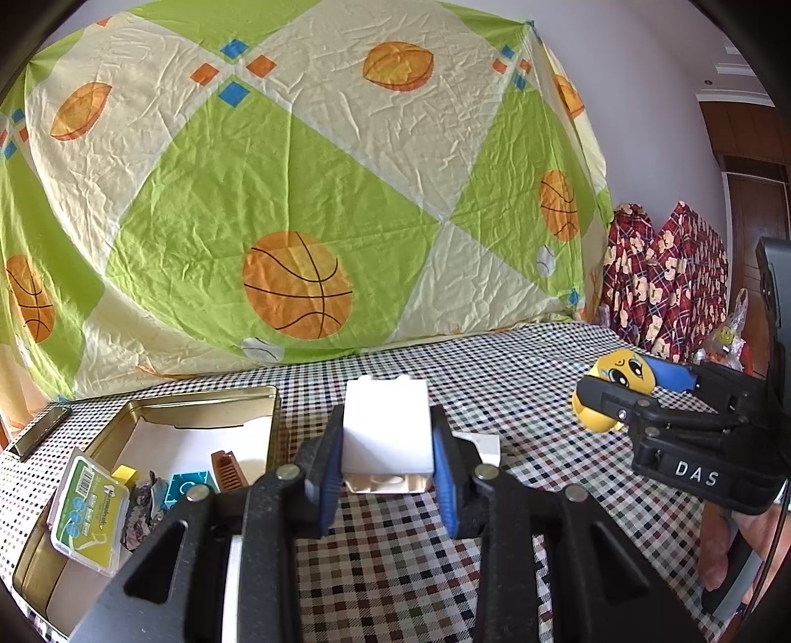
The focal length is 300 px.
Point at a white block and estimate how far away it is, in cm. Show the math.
Position in the image: (385, 433)
Opposite edges: (343, 434), (431, 434)
Size in pixels = 431 − 343 = 88 px
Actual size ≈ 3.1 cm
Distance = focal length × actual size / size in pixels = 300 × 3.1 / 88 = 10.6 cm
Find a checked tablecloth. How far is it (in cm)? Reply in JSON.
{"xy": [396, 570], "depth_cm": 14.7}
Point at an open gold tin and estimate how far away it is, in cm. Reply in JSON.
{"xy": [202, 401], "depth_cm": 28.1}
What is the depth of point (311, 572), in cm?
14.4
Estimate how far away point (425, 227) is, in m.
0.449
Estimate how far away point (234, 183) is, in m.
0.332
